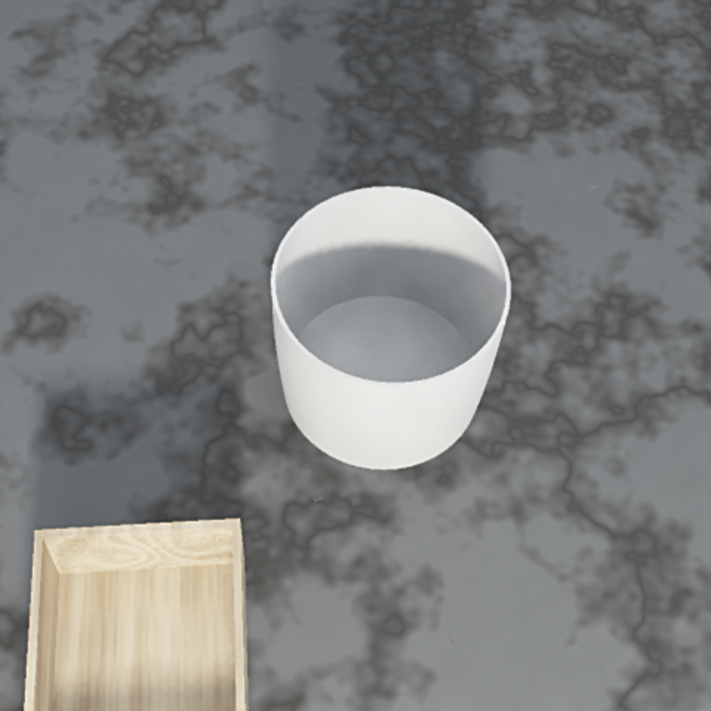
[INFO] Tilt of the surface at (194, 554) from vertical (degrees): 0
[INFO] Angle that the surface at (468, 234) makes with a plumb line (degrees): 0
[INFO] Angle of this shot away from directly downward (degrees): 31
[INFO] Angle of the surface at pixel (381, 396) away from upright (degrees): 0
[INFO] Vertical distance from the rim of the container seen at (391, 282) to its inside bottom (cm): 6
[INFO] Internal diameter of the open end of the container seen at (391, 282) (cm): 7
